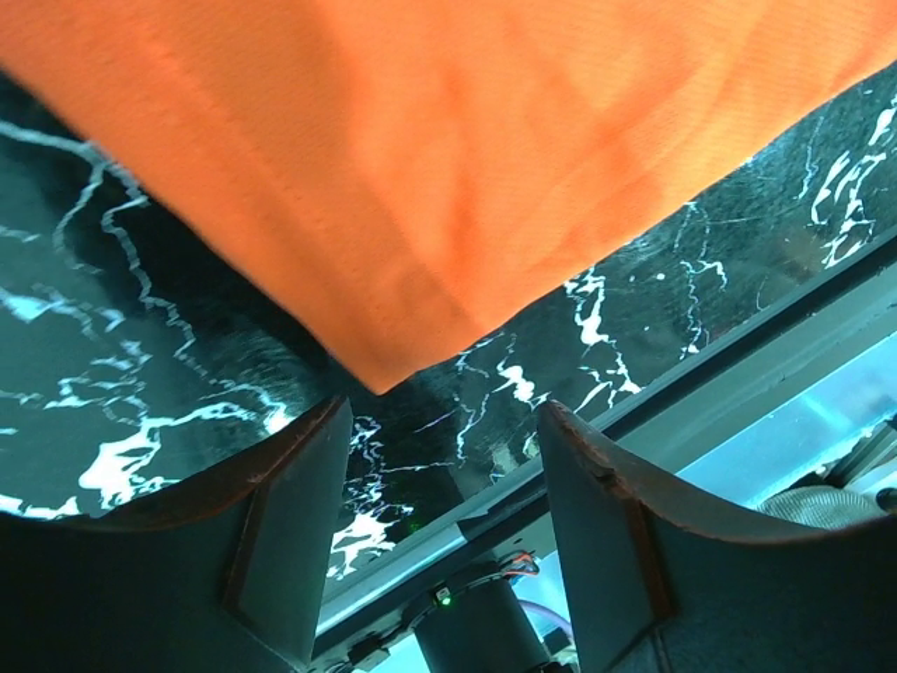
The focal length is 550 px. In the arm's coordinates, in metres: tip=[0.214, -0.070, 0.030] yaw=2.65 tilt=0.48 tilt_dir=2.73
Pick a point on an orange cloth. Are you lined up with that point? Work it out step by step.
Orange cloth: pixel (409, 167)
Spot straight below the gripper: (408, 355)
Offset right in the picture: about -0.001 m
Offset up in the picture: about 0.065 m
Picture right, in the arm's axes = (cos(yaw), sin(yaw)) = (cos(2.65), sin(2.65)) = (-0.882, 0.472)
Picture up, in the arm's axes = (-sin(yaw), cos(yaw)) = (-0.472, -0.882)
Move = offset right * picture right + offset up * picture up = -0.001 * (-0.882, 0.472) + 0.065 * (-0.472, -0.882) = (-0.030, -0.058) m
Goal = tip + move = (0.214, -0.070) + (-0.030, -0.058) = (0.184, -0.128) m
Distance to move = sqrt((-0.030)^2 + (-0.058)^2) = 0.065 m
Lined up (within 0.02 m)? 0.065 >= 0.02, so no
